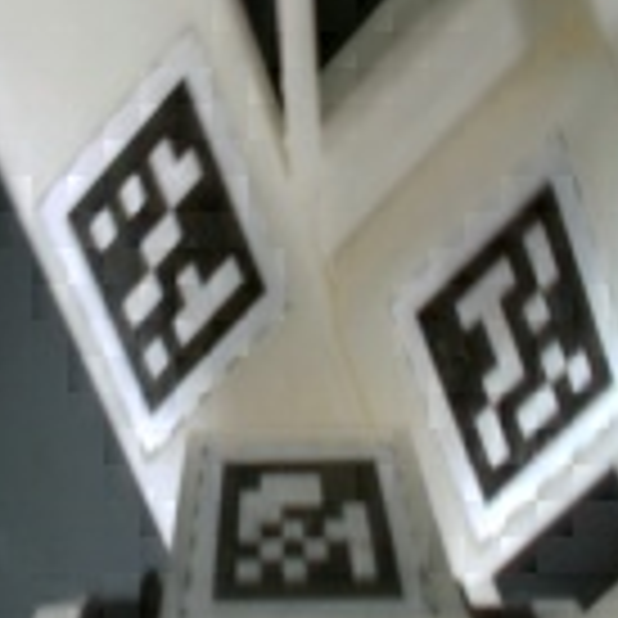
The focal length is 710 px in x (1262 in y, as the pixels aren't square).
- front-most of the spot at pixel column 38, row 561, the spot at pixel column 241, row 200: The spot at pixel column 241, row 200.
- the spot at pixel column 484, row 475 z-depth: 10.6 centimeters.
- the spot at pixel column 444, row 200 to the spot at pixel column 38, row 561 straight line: 16.2 centimeters.
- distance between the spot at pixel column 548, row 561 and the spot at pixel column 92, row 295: 16.4 centimeters.
